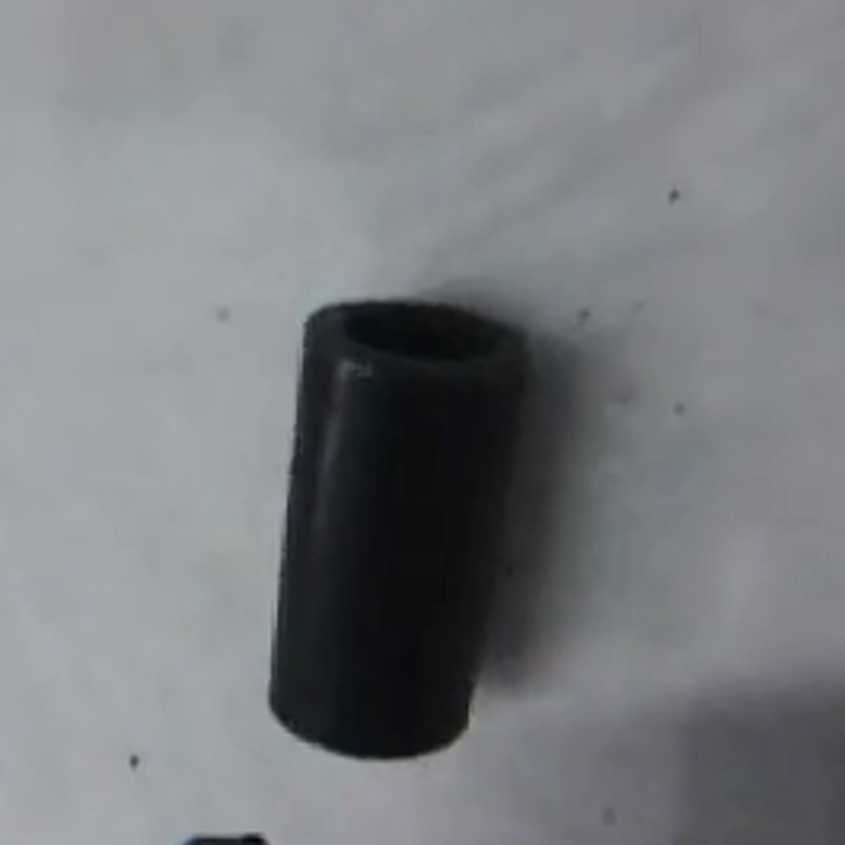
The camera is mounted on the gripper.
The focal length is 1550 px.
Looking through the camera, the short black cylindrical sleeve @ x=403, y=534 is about 12 cm away.
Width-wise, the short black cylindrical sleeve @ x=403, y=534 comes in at 2 cm.
